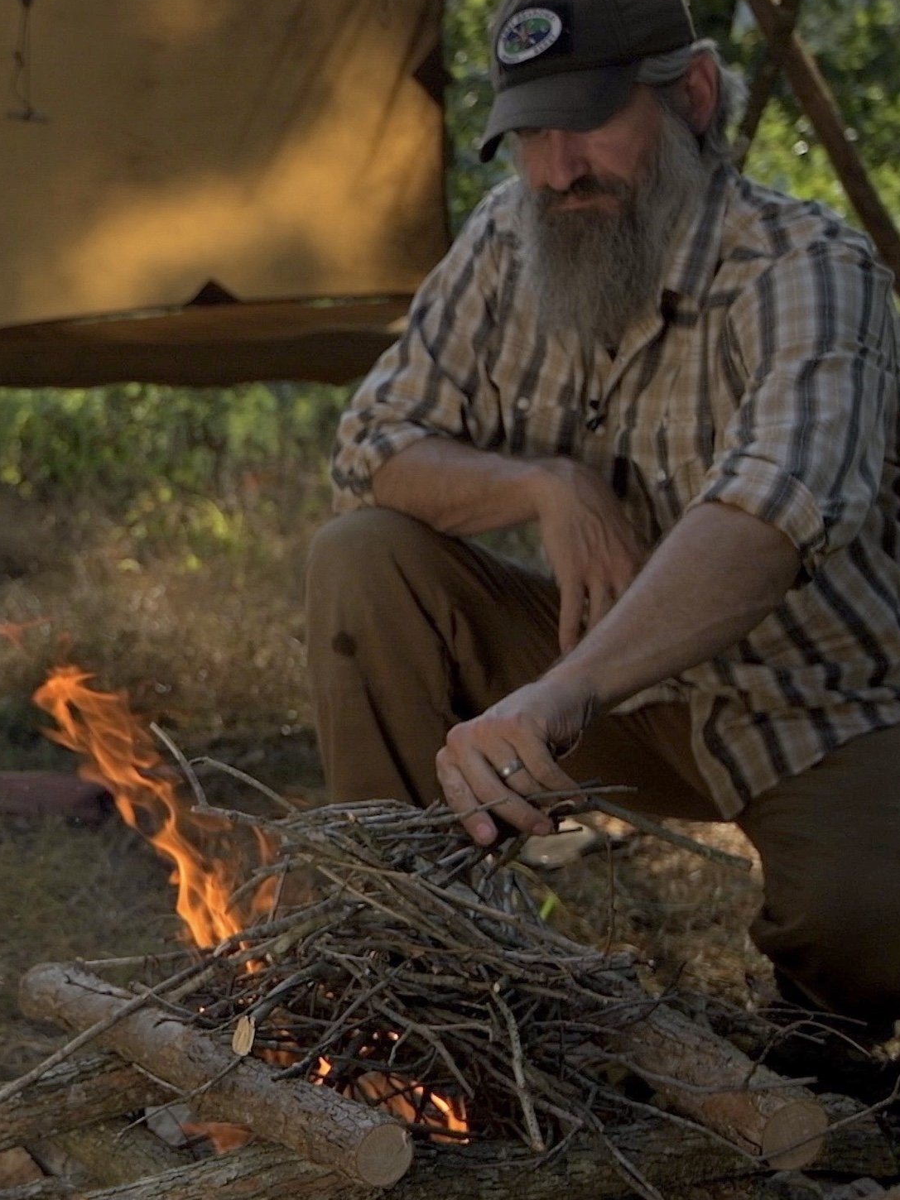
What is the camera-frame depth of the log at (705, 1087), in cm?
215.2
